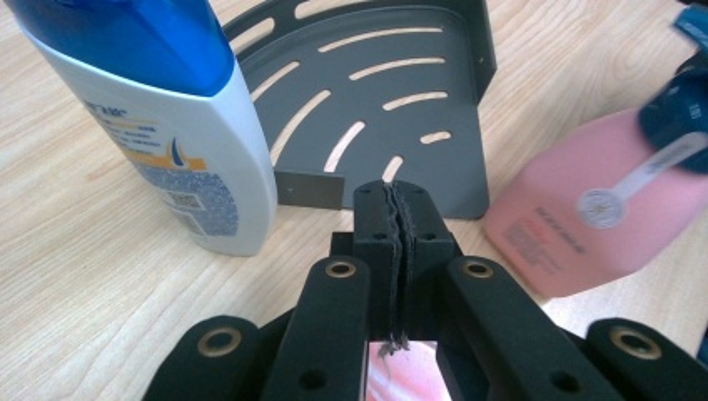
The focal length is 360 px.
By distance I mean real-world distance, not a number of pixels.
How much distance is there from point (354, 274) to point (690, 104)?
0.15 meters

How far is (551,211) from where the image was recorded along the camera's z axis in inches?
7.32

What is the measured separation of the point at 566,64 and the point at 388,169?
0.691 ft

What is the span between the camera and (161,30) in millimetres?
94

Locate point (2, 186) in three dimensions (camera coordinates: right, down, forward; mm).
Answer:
(-224, -9, 229)

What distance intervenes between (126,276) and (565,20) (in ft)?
1.44

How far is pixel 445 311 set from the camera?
0.08 metres

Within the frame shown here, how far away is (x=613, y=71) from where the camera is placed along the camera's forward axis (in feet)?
1.08

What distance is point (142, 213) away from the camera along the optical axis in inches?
8.98

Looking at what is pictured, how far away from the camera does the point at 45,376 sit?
18.3cm

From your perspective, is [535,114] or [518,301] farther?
[535,114]

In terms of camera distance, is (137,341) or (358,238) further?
(137,341)

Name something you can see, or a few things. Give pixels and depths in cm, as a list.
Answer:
- black slotted corner tray [466, 132]: 27.8 cm

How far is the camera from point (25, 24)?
0.303 ft

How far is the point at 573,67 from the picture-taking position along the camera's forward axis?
32.7 cm

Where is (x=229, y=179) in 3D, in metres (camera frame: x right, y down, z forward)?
(-0.051, -0.009, 0.147)

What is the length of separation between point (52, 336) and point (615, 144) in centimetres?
29.6

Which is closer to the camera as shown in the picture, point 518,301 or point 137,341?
point 518,301
